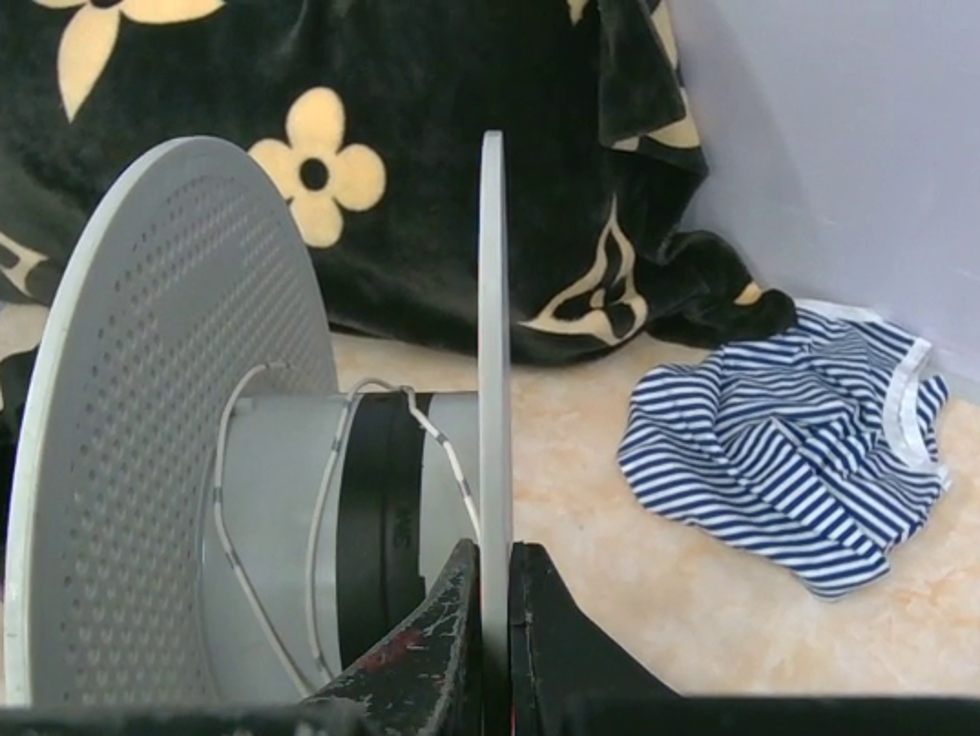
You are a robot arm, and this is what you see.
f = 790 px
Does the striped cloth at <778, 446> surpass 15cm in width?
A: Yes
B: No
A
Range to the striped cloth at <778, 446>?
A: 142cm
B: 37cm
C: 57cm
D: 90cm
C
